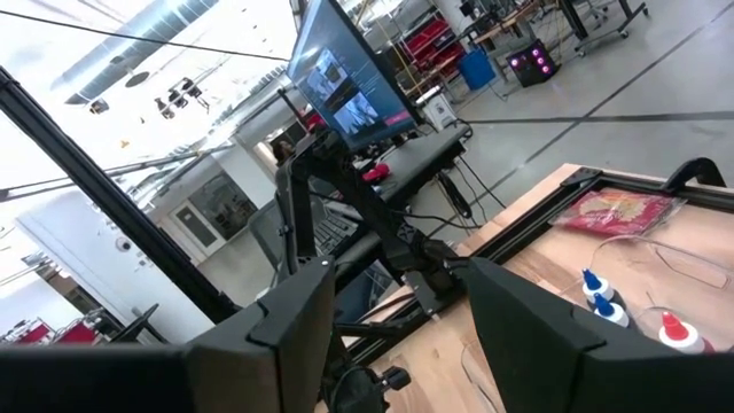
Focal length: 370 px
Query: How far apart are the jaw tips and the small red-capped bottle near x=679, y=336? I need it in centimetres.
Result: About 33.8 cm.
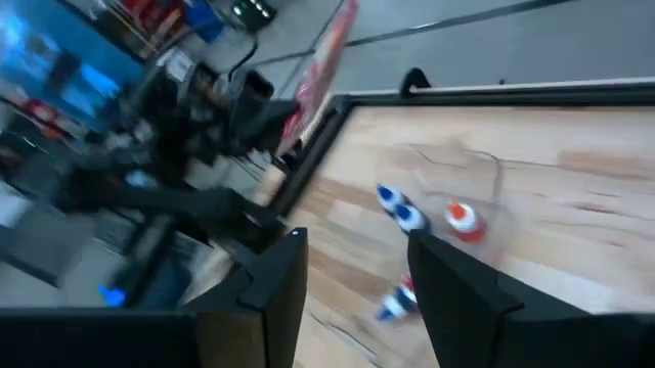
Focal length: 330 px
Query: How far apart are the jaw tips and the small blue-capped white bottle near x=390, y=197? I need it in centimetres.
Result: About 32.7 cm.
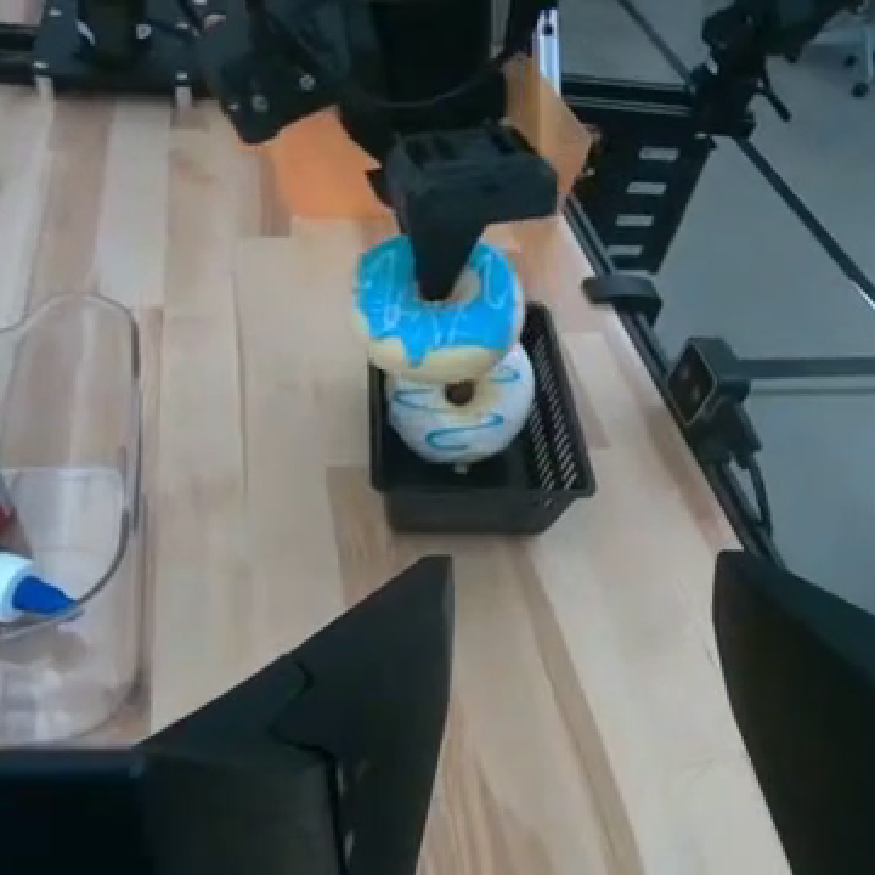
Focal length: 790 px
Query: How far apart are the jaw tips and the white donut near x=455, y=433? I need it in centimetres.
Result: About 31.0 cm.
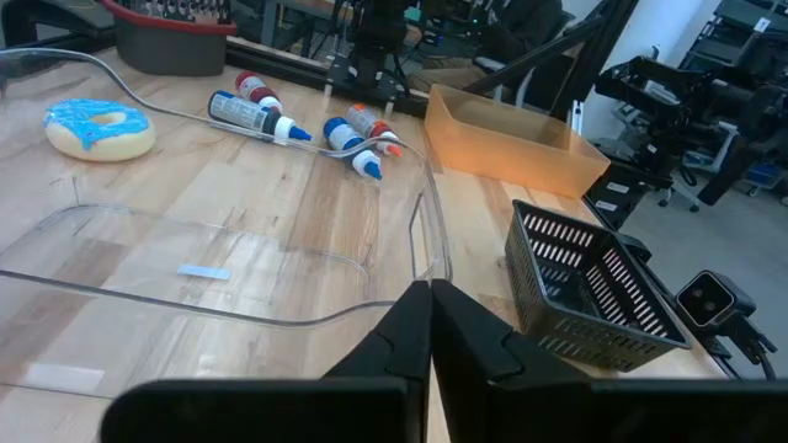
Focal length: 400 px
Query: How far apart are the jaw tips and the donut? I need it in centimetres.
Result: About 36.6 cm.
